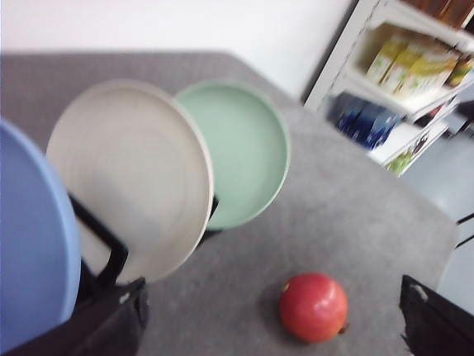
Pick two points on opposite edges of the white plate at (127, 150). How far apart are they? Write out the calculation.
Actual size ≈ 20.0 cm
Edge pixels: (92, 88), (187, 257)
Apparent size = √((187 - 92)² + (257 - 88)²) = 194 px
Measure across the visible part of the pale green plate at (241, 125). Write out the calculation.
Actual size ≈ 19.0 cm
Edge pixels: (222, 81), (256, 215)
Apparent size = √((256 - 222)² + (215 - 81)²) = 138 px
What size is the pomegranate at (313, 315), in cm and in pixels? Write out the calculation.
Actual size ≈ 7.8 cm
Edge pixels: (313, 272), (313, 341)
Apparent size = 341 - 272 = 69 px
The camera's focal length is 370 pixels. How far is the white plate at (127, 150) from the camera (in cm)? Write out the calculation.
Distance from the camera = focal length × actual size / apparent size = 370 × 20.0 / 194 = 38.1 cm
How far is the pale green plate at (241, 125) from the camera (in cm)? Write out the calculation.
Distance from the camera = focal length × actual size / apparent size = 370 × 19.0 / 138 = 50.9 cm
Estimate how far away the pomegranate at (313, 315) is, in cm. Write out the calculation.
Distance from the camera = focal length × actual size / apparent size = 370 × 7.8 / 69 = 41.8 cm
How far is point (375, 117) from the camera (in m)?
1.826
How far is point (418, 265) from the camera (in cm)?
69.3
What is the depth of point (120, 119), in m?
0.397
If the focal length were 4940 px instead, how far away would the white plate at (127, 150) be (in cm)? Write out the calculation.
Distance from the camera = focal length × actual size / apparent size = 4940 × 20.0 / 194 = 509.3 cm
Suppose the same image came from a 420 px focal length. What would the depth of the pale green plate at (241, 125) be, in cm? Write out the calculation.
Distance from the camera = focal length × actual size / apparent size = 420 × 19.0 / 138 = 57.8 cm
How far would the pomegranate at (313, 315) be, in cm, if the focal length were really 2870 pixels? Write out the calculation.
Distance from the camera = focal length × actual size / apparent size = 2870 × 7.8 / 69 = 324.4 cm
